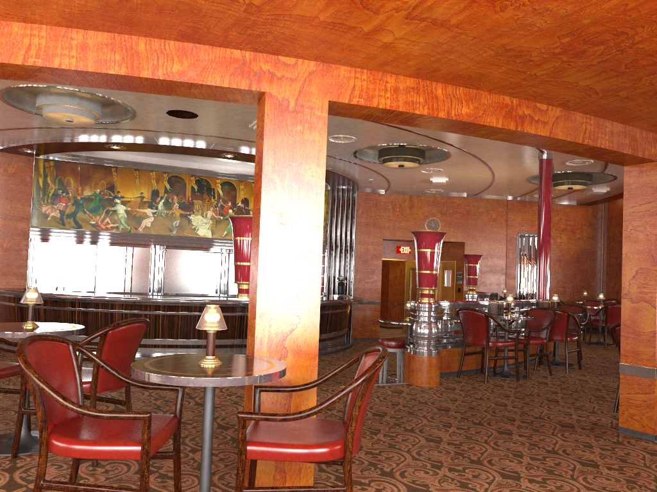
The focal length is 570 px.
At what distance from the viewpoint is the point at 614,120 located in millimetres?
3893

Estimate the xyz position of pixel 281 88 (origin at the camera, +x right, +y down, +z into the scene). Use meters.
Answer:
(-0.24, -0.86, 2.97)

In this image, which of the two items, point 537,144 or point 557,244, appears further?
point 557,244

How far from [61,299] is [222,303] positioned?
8.66ft

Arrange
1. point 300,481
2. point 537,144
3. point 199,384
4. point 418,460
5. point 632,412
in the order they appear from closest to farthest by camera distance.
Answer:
point 199,384
point 300,481
point 418,460
point 537,144
point 632,412

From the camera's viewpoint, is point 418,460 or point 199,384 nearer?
point 199,384

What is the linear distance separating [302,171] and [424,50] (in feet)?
2.81

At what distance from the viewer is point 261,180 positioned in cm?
294

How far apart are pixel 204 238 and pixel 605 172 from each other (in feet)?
26.4

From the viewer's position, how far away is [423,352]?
592 centimetres

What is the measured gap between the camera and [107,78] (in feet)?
9.29

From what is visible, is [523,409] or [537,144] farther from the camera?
[523,409]

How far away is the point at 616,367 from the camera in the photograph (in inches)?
309

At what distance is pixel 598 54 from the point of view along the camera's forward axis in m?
2.78

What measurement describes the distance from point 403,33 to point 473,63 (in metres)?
0.52

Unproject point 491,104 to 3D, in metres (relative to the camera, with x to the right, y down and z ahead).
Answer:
(0.98, -0.90, 3.42)

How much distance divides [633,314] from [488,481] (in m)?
1.98

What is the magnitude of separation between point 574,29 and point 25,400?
3.47 metres

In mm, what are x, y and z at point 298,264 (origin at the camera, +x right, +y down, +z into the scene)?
(-156, 58, 2972)

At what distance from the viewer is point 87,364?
8.70m

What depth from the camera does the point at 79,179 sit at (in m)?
11.2

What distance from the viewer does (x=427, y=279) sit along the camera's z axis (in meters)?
5.98

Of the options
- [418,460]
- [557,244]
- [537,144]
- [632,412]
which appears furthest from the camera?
[557,244]
